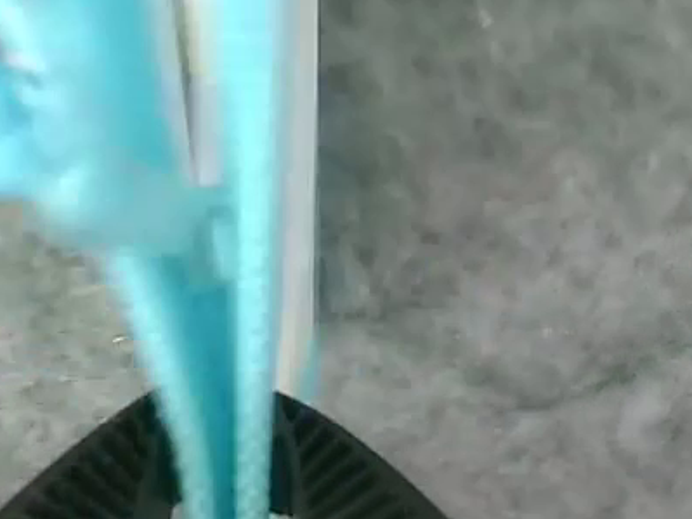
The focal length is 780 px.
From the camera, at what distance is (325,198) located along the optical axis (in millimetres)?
205

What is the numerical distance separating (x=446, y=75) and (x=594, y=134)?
0.041 m

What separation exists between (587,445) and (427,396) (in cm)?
5.2

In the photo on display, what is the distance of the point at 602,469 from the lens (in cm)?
24.6

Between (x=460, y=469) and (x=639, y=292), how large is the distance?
7.5 cm

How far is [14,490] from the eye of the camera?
240 mm

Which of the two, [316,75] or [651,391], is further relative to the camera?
[651,391]

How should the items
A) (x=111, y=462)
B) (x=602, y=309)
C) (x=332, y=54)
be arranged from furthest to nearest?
(x=602, y=309) > (x=332, y=54) > (x=111, y=462)

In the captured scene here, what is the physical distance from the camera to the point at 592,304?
0.732ft

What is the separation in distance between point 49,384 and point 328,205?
99 millimetres

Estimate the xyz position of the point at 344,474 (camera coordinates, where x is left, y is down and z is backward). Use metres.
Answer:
(0.000, 0.030, -0.107)

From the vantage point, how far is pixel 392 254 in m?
0.213

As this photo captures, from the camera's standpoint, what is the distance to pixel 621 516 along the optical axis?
254mm

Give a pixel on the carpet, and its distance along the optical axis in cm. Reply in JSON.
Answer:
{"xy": [583, 216], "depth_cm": 21.2}

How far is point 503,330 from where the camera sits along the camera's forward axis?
0.225 m

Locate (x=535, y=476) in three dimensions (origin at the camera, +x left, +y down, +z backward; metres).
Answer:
(-0.058, 0.067, -0.245)

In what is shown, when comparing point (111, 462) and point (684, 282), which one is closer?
point (111, 462)

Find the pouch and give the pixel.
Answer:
(236, 129)

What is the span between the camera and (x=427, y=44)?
0.190 meters
